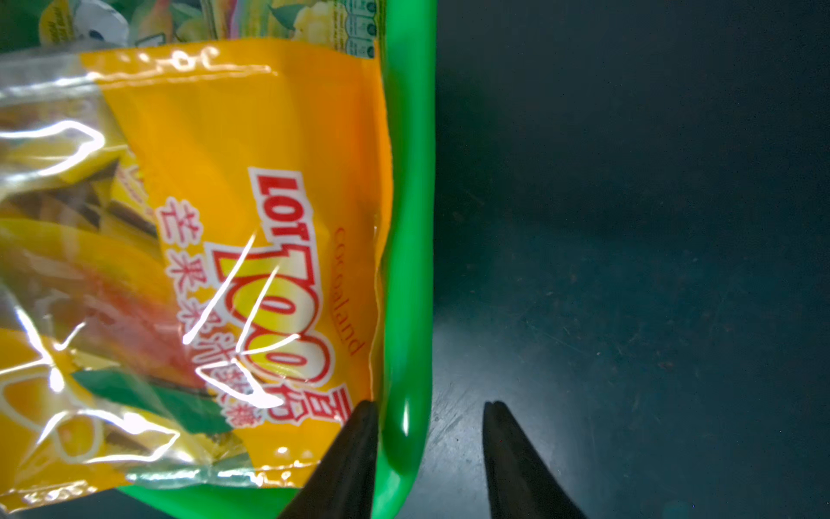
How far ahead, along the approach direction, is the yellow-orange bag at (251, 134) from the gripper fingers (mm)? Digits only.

25

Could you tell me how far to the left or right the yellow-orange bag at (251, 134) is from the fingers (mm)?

51 to the left

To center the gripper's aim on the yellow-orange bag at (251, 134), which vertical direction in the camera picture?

up

